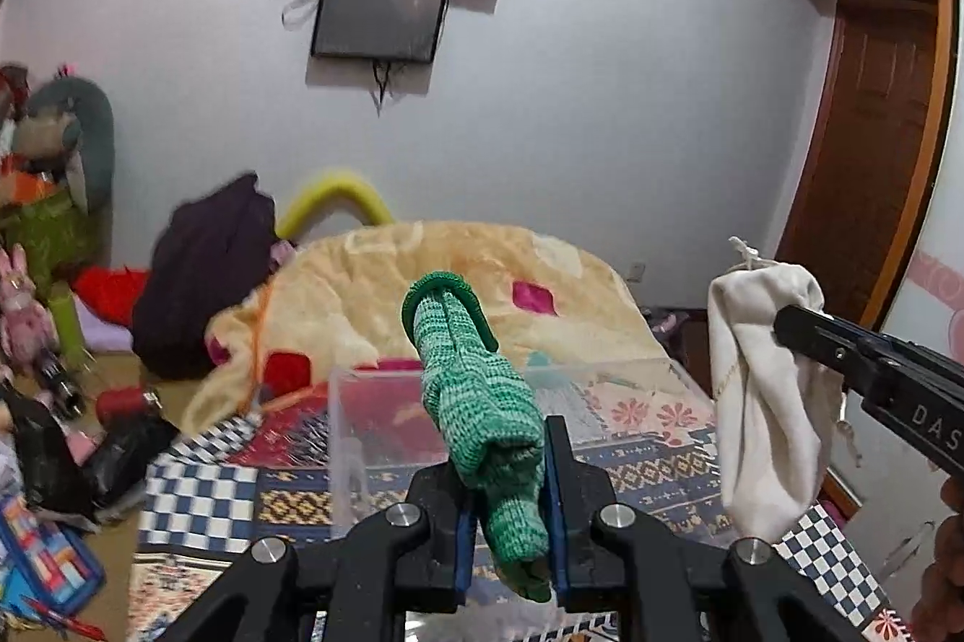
[INFO] farthest of the patterned bedspread at column 203, row 503 and the hanging white cloth pouch at column 766, row 402: The patterned bedspread.
[INFO] the green knitted glove at column 474, row 391 est. width: 2 centimeters.
